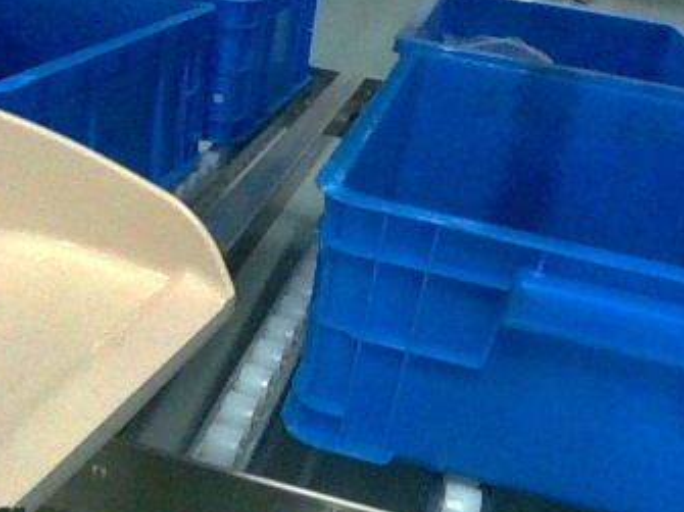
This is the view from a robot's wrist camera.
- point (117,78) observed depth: 65.4 cm.
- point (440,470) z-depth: 47.4 cm.
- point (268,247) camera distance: 76.5 cm.
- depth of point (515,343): 42.4 cm.
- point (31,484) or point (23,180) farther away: Point (23,180).
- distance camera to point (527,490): 46.8 cm.
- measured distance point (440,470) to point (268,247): 34.5 cm.
